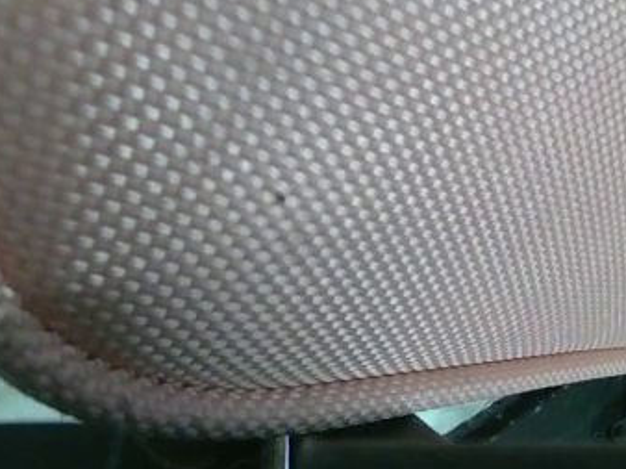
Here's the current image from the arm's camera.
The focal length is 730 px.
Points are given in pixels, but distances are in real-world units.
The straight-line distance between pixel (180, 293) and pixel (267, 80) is 2 cm.
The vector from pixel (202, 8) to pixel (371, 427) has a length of 5 cm.
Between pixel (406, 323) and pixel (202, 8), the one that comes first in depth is pixel (202, 8).
